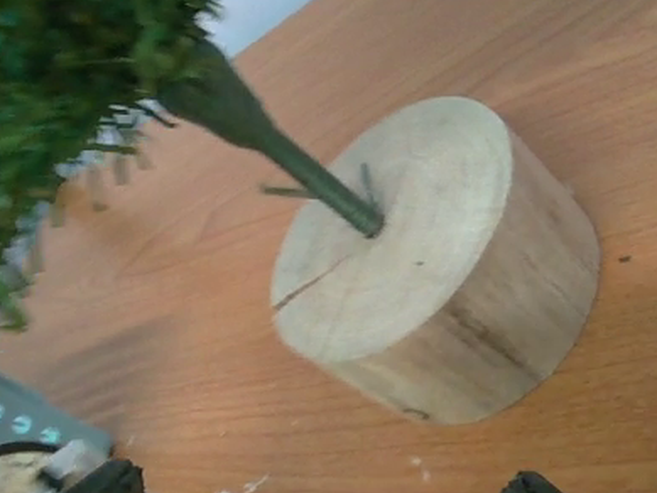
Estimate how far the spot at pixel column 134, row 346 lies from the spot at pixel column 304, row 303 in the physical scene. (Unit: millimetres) 233 mm.
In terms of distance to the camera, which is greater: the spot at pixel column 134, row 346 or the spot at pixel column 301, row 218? The spot at pixel column 134, row 346.
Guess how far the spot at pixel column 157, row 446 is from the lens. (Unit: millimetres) 324 mm.
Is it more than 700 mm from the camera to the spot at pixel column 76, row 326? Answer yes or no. No.
